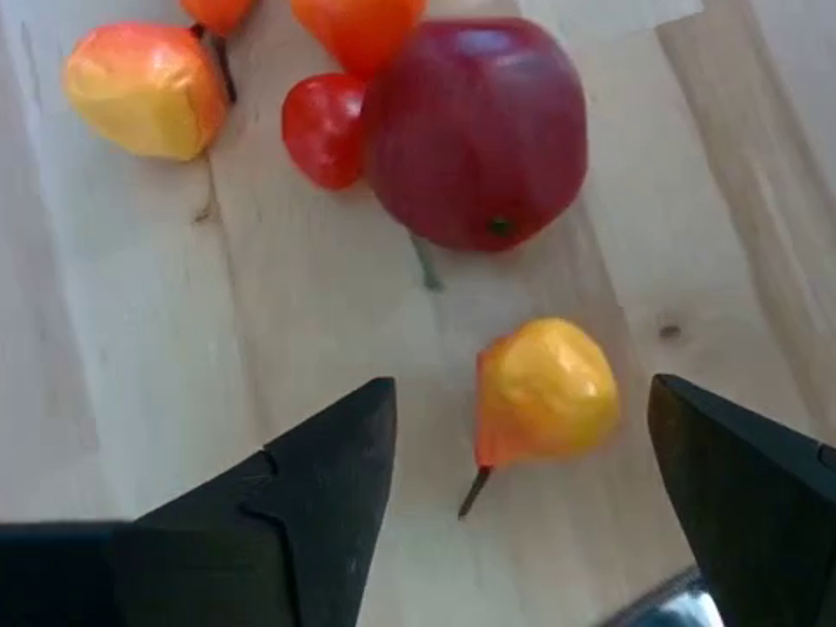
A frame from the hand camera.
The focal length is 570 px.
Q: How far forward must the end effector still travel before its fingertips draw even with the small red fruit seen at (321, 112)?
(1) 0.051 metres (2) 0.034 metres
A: (2) 0.034 metres
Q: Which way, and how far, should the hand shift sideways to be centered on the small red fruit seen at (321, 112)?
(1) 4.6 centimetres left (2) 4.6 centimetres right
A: (1) 4.6 centimetres left
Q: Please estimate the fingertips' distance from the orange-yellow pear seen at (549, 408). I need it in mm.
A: 2 millimetres.
